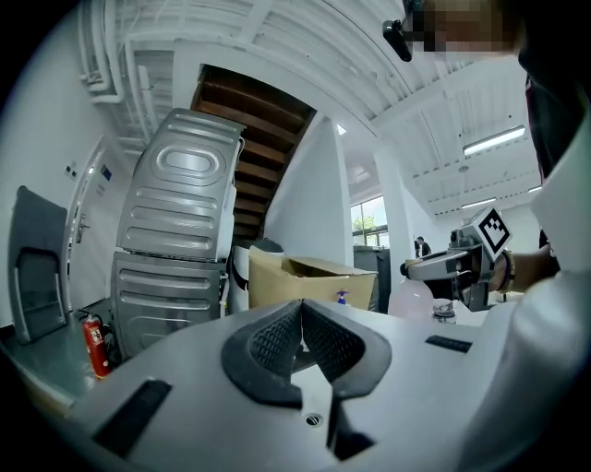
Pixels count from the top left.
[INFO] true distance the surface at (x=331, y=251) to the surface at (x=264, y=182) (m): 1.34
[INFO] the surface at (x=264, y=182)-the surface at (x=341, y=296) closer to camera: surface at (x=341, y=296)
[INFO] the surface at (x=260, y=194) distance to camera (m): 1.91
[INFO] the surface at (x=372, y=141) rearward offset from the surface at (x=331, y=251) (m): 0.40
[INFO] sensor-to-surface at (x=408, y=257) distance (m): 1.26
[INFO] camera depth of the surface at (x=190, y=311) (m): 0.47
